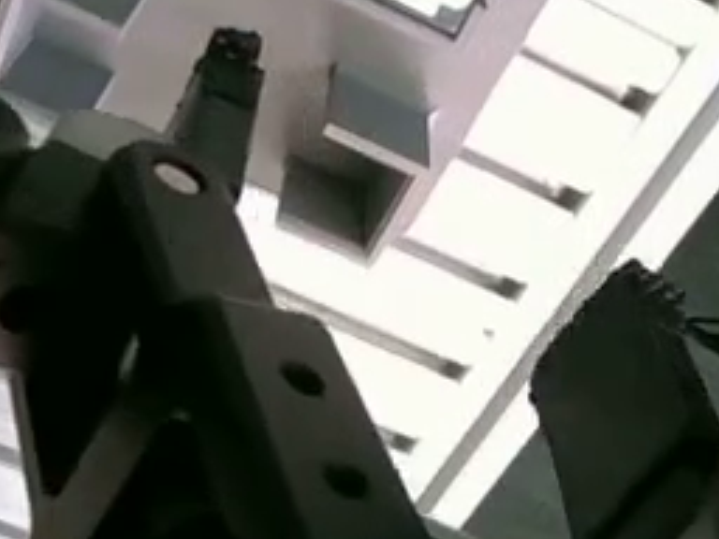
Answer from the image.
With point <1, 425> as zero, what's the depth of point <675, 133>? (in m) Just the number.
-0.073
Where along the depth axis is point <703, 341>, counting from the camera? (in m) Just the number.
1.255
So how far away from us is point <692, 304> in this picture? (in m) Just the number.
1.405
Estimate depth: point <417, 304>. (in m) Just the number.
0.398
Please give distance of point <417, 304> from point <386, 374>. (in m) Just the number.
0.033
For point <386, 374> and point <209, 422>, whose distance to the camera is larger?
point <386, 374>
